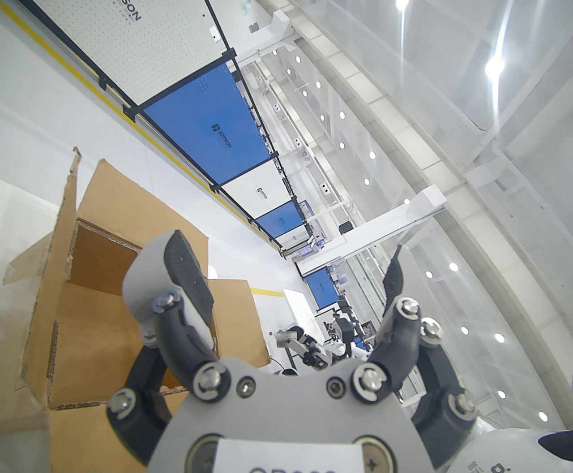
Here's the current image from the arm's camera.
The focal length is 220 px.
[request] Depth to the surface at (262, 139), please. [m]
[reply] 2.912
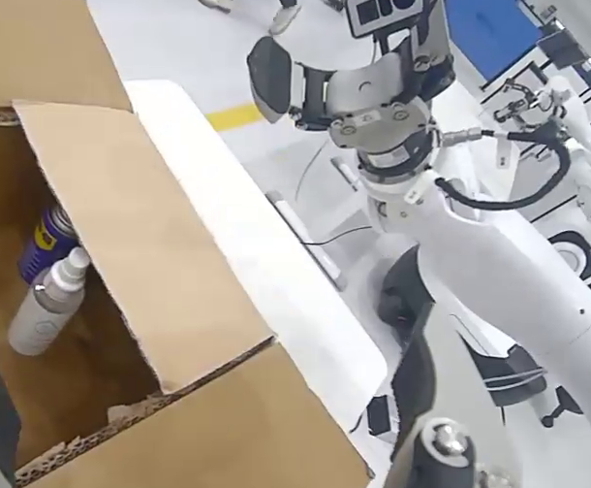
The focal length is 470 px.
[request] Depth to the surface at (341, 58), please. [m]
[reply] 3.753
